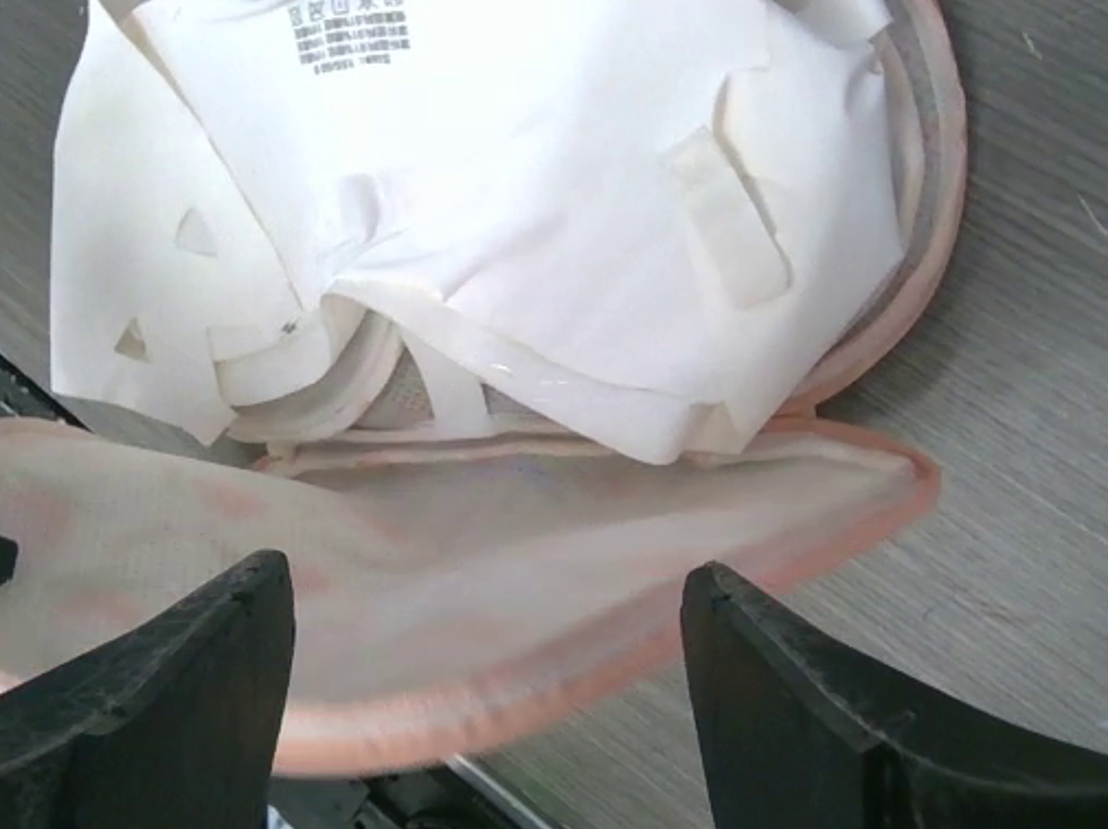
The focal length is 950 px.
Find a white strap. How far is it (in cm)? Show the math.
Location: (738, 244)
Opposite edges: (681, 143), (767, 299)
Apparent size = √((767 - 681)² + (299 - 143)²) = 178 px
True size ≈ 4.7 cm
Depth = focal length × true size / apparent size = 950 × 4.7 / 178 = 25.1 cm
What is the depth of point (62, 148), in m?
0.335
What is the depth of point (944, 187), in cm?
26.1
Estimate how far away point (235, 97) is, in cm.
30.7
